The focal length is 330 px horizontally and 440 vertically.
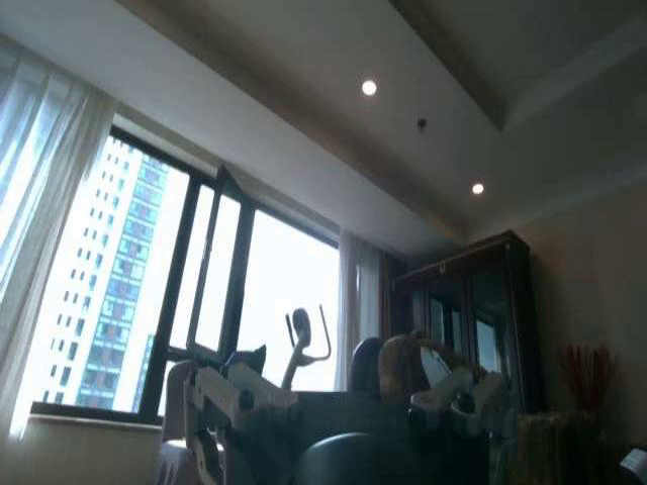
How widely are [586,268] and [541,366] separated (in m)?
0.775

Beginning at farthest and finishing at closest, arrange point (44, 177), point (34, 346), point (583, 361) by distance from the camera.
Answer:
point (583, 361) → point (44, 177) → point (34, 346)

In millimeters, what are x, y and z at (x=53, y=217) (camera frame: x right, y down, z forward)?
(-2022, -152, 2412)

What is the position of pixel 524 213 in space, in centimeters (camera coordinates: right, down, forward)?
(208.5, -25.2, 346.5)

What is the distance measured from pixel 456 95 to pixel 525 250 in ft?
5.183

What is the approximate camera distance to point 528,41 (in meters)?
2.328

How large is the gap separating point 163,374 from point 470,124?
10.126 feet

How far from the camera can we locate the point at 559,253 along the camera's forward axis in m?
3.118

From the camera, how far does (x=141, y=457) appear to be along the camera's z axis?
2515 mm

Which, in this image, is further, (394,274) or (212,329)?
(394,274)

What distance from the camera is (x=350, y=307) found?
4.094 metres

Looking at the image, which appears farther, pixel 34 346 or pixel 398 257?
pixel 398 257

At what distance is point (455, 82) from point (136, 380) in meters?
3.120

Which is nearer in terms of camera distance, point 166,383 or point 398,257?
point 166,383

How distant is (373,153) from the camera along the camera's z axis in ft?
10.453

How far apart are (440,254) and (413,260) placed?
0.376 metres

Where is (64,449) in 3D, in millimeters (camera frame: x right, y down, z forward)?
(-1809, 1053, 2249)

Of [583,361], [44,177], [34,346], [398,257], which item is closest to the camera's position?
[34,346]

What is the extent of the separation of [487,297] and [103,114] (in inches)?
149.64

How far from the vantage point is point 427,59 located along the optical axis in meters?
2.380

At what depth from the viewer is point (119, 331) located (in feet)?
8.848

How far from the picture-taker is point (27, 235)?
2.303 metres

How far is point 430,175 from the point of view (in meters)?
3.327
